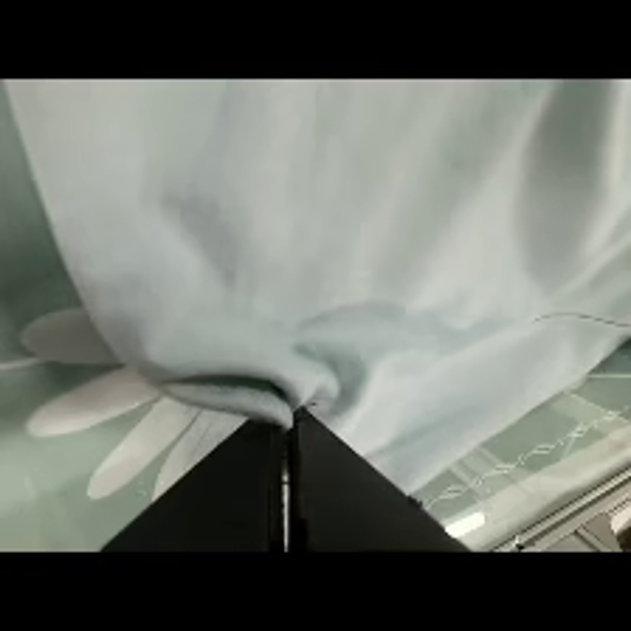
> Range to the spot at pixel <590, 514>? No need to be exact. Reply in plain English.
From the look of it, the spot at pixel <590, 514> is 44 cm from the camera.
